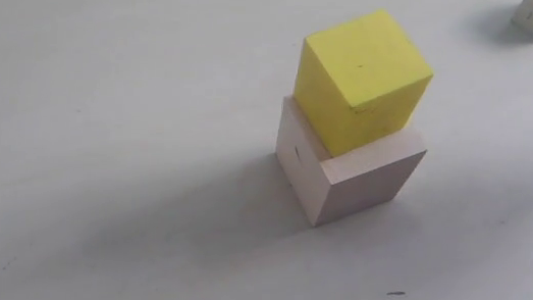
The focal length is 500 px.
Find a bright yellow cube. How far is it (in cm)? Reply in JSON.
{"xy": [362, 80], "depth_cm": 30.6}
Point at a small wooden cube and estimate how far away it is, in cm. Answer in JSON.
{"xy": [341, 186], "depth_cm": 35.5}
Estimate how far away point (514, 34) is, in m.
0.511
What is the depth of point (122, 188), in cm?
42.4
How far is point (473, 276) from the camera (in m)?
0.403
